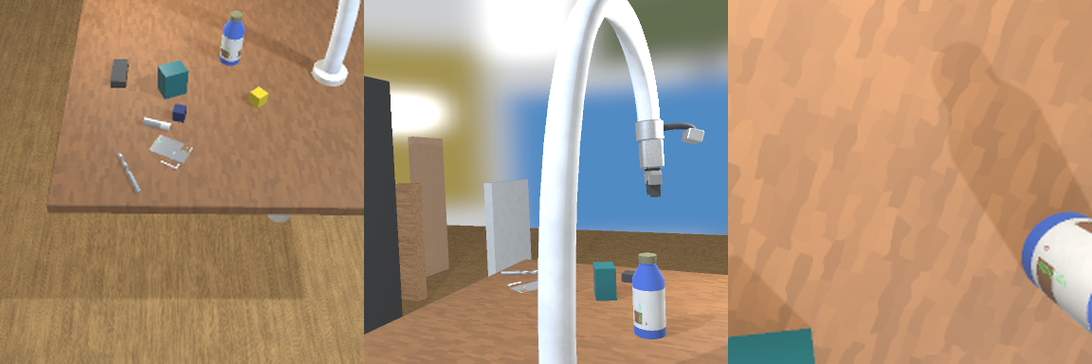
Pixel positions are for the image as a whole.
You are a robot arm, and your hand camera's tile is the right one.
Operator: What distance separates the point at <1054, 259> from the camera? Answer in a sentence.
Robot: The camera depth at the point at <1054, 259> is 33.6 cm.
Operator: Now determine: the point at <946, 287> or the point at <767, 56>, which is farther from the camera? Answer in a sentence.
Robot: Between the point at <946, 287> and the point at <767, 56>, the greater distance from the camera belongs to the point at <946, 287>.
Operator: I want to know how far the point at <1039, 111> is from the camera. Answer in a sentence.
Robot: From the viewpoint of this photo, the point at <1039, 111> is 35.8 cm away.
Operator: Find the distance between the point at <767, 56> and the point at <1054, 259>. Reply in plain English.
Robot: Straight-line distance, the point at <767, 56> to the point at <1054, 259>: 20.0 cm.
Operator: What is the depth value of the point at <935, 4>? Answer in a sentence.
Robot: The point at <935, 4> appears at a camera distance of 33.2 cm.
Operator: what depth is the point at <791, 211> at
Answer in a sentence.
Robot: From the viewpoint of this photo, the point at <791, 211> is 33.7 cm away.
